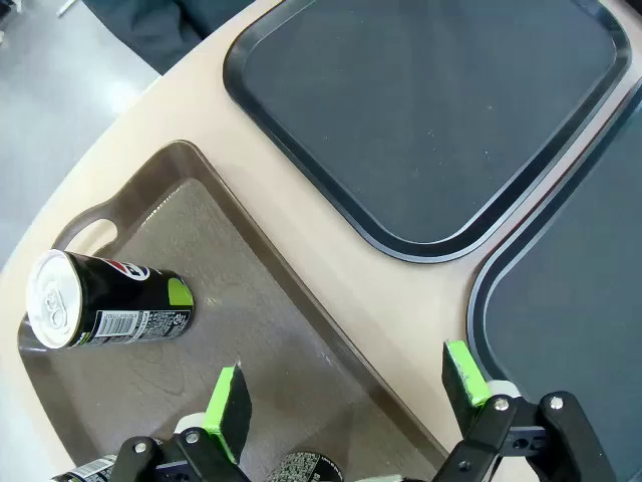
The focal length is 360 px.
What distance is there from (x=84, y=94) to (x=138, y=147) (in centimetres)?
128.9

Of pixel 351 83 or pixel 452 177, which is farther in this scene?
pixel 351 83

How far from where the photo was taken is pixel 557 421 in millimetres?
73

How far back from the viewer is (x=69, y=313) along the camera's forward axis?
0.147m

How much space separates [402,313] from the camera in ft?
0.770

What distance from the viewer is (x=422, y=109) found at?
24.9 cm

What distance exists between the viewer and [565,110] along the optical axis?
0.750 feet

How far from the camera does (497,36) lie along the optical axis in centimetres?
24.6

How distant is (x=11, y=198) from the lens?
3.884ft

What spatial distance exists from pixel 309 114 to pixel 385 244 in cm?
11.3

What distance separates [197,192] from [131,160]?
8.5 centimetres

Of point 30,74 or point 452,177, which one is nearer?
point 452,177

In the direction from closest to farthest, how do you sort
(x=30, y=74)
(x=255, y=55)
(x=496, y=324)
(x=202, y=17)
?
1. (x=496, y=324)
2. (x=255, y=55)
3. (x=202, y=17)
4. (x=30, y=74)

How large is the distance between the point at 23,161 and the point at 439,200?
1.731m

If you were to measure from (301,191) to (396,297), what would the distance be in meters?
0.100

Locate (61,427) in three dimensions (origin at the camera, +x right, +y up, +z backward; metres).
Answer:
(-0.248, -0.174, -0.254)

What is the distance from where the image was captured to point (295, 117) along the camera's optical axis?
0.265 m

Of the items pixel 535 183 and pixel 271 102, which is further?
pixel 271 102

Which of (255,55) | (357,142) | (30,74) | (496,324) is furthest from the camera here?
(30,74)

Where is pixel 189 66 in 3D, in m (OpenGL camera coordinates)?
(-0.123, 0.168, -0.297)

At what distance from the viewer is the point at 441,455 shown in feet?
0.677

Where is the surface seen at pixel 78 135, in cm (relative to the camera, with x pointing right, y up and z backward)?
(-93.3, 42.7, -114.0)

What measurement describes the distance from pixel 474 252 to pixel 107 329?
23.0 centimetres
